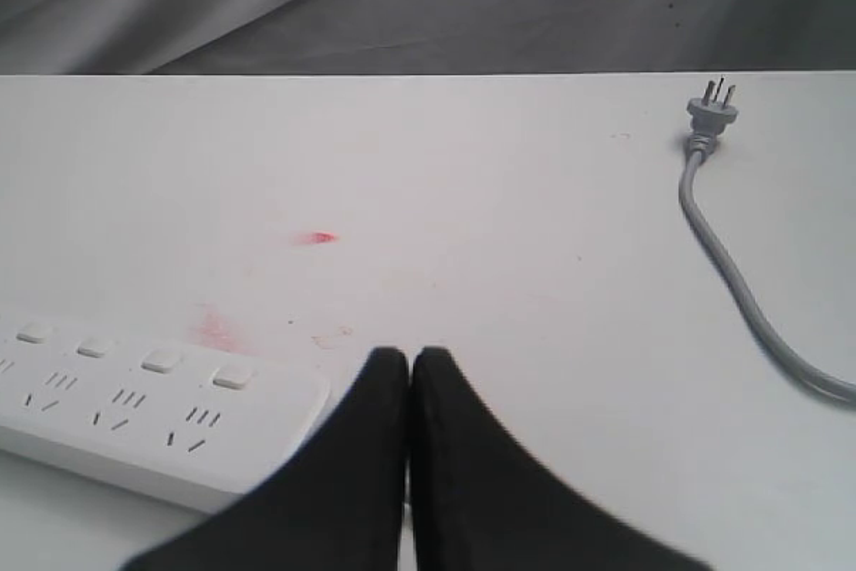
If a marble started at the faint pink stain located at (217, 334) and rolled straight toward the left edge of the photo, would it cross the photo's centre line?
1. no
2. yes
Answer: 1. no
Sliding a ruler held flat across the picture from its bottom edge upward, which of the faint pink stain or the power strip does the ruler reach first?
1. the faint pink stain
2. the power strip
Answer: 2. the power strip
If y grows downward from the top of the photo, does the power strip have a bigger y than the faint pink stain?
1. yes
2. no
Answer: 1. yes
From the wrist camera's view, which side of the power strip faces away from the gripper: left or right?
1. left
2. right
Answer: 1. left
